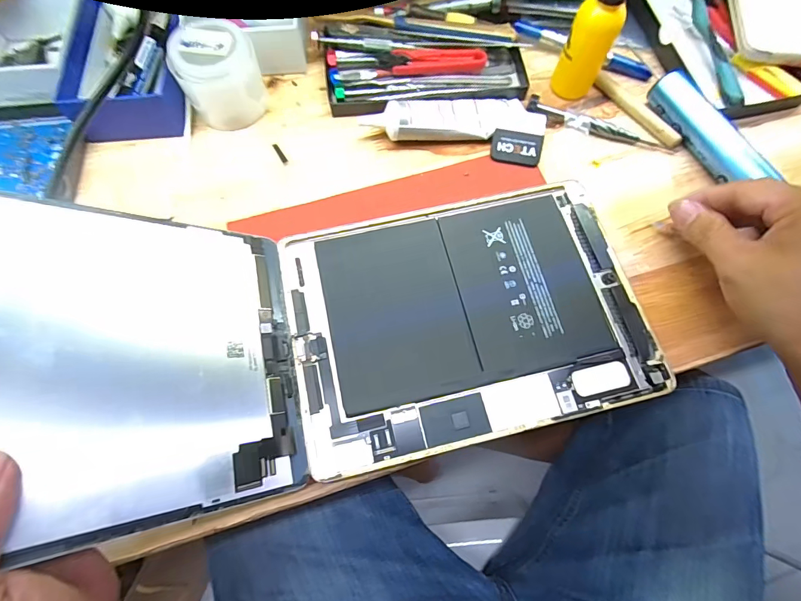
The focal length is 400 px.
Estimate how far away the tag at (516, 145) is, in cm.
32.3
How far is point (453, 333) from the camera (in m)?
0.27
